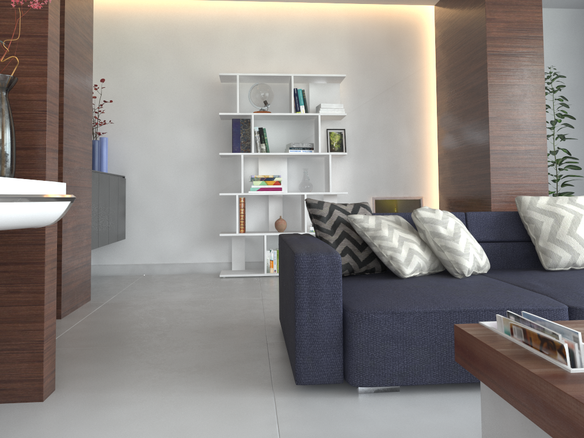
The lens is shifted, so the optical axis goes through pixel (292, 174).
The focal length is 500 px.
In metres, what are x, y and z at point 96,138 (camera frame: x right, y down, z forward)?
(-1.74, -0.32, 4.50)

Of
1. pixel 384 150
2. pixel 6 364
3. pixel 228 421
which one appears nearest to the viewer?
pixel 228 421

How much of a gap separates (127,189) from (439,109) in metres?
3.03

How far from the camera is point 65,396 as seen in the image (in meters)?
1.78

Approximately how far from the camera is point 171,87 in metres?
4.77

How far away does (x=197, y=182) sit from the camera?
475 cm

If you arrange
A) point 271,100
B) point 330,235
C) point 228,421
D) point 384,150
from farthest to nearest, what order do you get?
point 384,150, point 271,100, point 330,235, point 228,421

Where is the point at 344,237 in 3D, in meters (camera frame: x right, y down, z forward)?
(0.26, 0.31, 2.45)

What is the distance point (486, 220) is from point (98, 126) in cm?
338

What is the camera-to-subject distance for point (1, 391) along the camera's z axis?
173cm

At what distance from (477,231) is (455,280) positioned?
60 cm

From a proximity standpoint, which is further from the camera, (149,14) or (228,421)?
(149,14)

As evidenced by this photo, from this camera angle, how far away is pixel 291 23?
4898mm

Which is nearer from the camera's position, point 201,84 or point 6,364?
point 6,364

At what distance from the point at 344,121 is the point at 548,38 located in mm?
2194

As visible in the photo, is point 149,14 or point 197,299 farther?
point 149,14

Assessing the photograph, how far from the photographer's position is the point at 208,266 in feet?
15.5

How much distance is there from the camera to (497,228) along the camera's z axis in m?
2.76

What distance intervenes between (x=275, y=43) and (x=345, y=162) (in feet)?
4.38

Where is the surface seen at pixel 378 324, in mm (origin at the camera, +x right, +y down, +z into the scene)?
(302, 525, 1761)

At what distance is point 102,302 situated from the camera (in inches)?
135

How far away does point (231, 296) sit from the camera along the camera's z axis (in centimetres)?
359

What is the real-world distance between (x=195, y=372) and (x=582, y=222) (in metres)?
2.01
